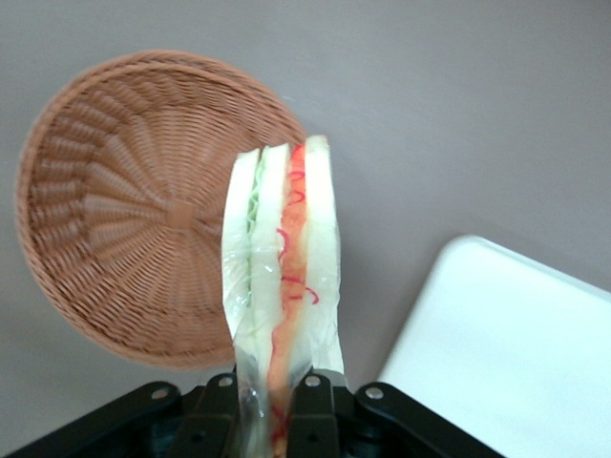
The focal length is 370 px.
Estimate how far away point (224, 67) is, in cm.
31.3
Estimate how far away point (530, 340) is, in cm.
40.1
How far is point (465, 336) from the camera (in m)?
0.403
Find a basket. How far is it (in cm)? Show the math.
Position in the image: (130, 152)
Opposite edges: (99, 342), (192, 55)
Size in the image = √((192 − 99)² + (342 − 55)²) = 302 px
Physical size ≈ 28.2 cm
Depth = focal length × physical size / size in the image = 370 × 28.2 / 302 = 34.5 cm
